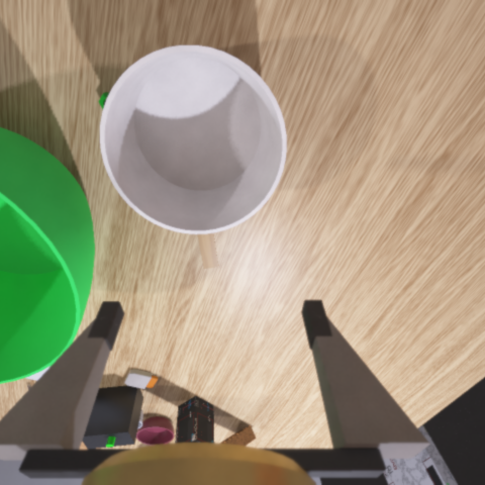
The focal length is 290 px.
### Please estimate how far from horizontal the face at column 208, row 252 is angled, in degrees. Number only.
0

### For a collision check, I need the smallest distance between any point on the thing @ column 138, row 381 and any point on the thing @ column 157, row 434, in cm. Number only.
10

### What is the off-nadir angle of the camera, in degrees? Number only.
33

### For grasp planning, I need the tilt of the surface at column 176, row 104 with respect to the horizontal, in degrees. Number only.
0

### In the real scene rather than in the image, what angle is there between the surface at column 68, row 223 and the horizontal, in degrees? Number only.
81

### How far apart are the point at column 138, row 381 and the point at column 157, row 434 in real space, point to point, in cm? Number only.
19

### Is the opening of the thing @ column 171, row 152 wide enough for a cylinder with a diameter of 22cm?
Nope

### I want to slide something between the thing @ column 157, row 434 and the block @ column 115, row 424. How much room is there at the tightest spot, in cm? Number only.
6

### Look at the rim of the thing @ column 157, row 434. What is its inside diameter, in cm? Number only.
7

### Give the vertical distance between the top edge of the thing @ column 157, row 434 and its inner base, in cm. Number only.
2

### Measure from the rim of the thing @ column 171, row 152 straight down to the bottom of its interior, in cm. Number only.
8

